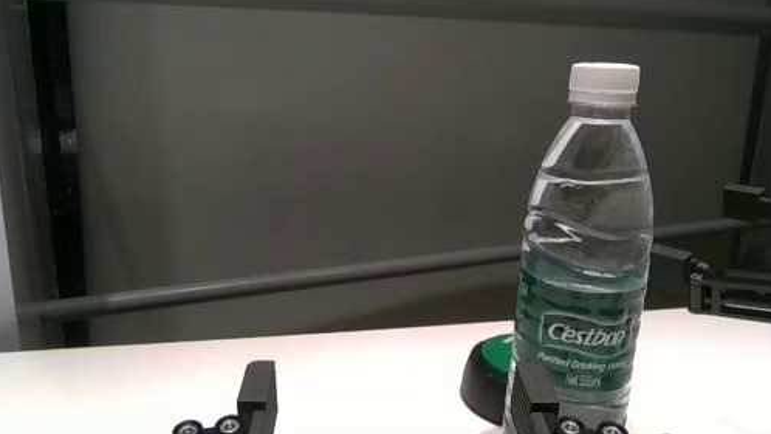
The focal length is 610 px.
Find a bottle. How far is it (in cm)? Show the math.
Pixel: (590, 211)
Edge pixels: (525, 234), (649, 251)
Span in the image = √((649 − 525)² + (251 − 234)²) = 125 px
Real span ≈ 5.9 cm
Distance from the camera = focal length × real span ÷ span in the image = 610 × 5.9 ÷ 125 = 28.8 cm
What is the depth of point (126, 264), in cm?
87.2
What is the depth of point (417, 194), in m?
1.020
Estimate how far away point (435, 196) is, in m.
1.035
